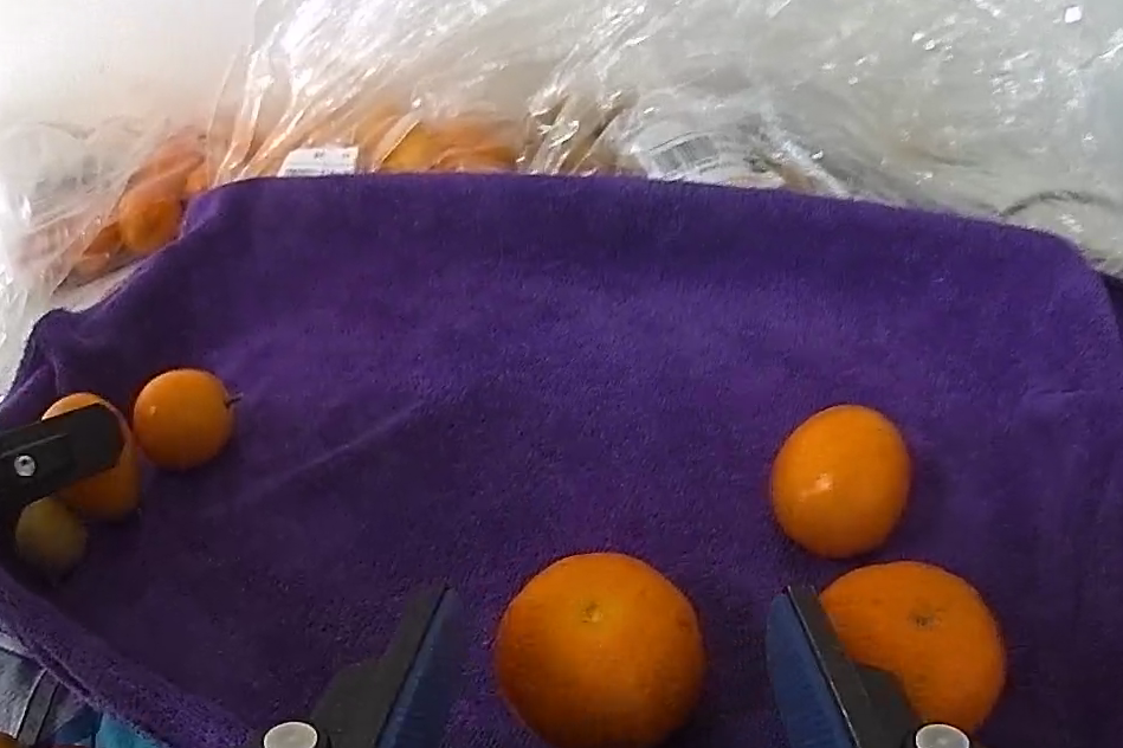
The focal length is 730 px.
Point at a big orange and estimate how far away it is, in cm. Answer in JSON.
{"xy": [598, 647], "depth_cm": 12.3}
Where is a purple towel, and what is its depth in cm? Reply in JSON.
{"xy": [479, 375], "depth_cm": 22.2}
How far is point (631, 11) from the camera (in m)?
0.291
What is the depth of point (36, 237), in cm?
26.9
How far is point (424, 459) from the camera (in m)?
0.196
